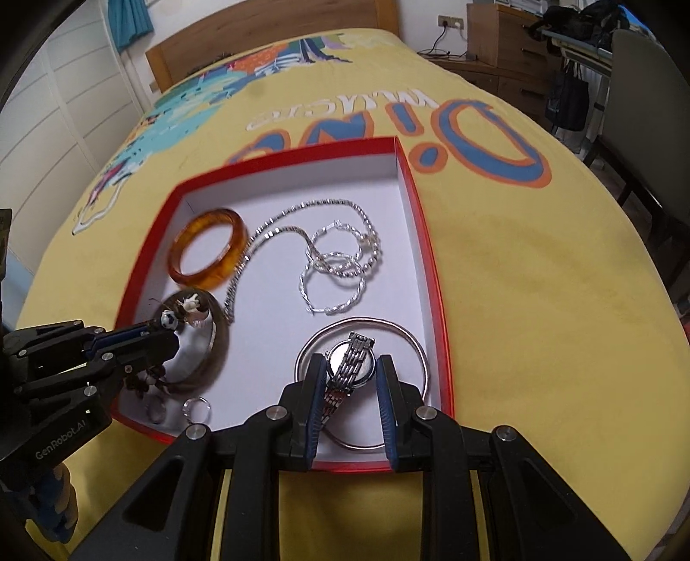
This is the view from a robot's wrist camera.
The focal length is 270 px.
1. What depth would a depth sensor at the camera report for the red box located at (424, 258) (inches)?
~5.1 inches
2. Checking: how far is the silver watch located at (349, 359) from my camera right now (inches)?
~4.8 inches
3. What is the true 3D distance from the silver watch located at (349, 359) to the red box located at (424, 258) (inches)?
~2.4 inches
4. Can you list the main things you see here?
I see a box holding bangles, bracelets, rings and a watch, on a bed with a yellow cover, plus a chair and a wooden cabinet behind.
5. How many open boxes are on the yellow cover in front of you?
One
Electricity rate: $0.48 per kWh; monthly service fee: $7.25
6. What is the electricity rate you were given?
$0.48 per kWh
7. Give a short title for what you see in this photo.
Jewelry in a red-rimmed box
8. How much extra distance from the camera does point (300, 187) have compared with point (542, 331) (inches)?
~3.3 inches
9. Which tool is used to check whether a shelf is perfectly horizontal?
A spirit level
